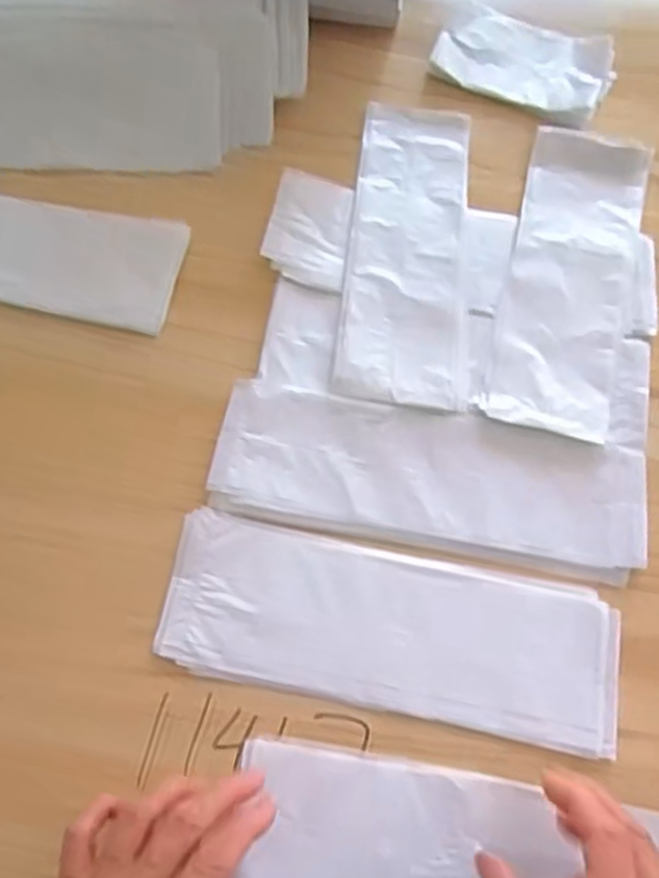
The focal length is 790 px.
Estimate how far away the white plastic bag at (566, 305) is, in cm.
54.2
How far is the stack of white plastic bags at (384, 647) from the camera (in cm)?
45.4
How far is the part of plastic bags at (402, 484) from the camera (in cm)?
48.7
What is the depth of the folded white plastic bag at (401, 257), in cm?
55.2
